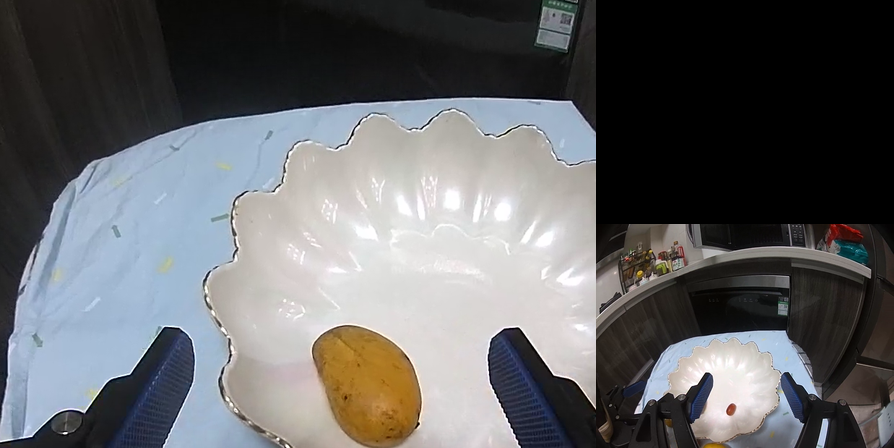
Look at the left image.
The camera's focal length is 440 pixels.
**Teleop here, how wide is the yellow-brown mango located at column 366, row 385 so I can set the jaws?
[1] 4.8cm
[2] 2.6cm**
[1]

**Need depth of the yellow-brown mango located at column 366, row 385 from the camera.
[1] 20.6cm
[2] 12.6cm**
[1]

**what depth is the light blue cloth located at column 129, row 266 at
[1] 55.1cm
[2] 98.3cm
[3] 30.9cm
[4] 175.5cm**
[3]

